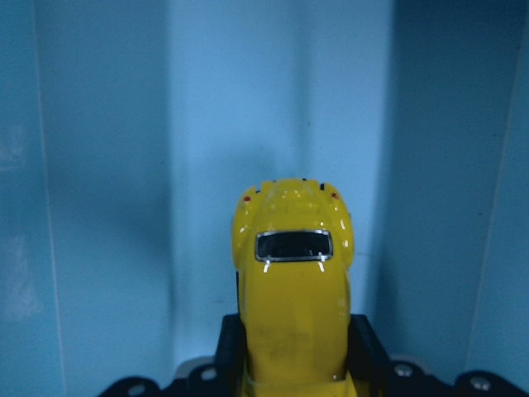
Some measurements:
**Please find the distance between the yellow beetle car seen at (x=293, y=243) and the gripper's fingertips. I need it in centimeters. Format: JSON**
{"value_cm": 5.3}

